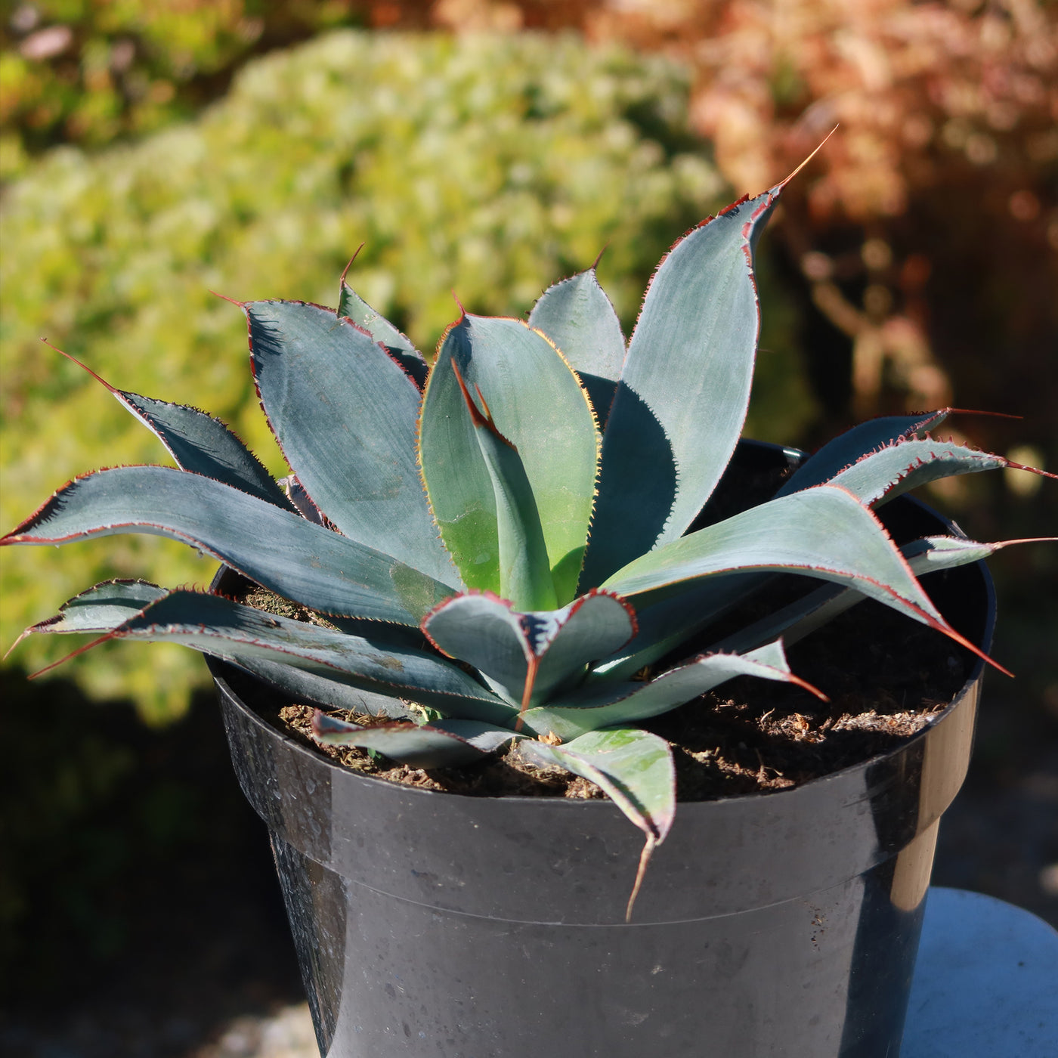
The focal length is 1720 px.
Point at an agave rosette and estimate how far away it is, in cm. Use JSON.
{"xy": [515, 518], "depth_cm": 50.3}
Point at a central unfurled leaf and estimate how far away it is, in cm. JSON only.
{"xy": [679, 389], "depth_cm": 54.5}
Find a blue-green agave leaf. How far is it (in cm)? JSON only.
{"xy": [313, 650], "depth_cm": 47.3}
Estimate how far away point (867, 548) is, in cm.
43.8
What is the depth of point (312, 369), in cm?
54.4
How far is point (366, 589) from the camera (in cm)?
51.2
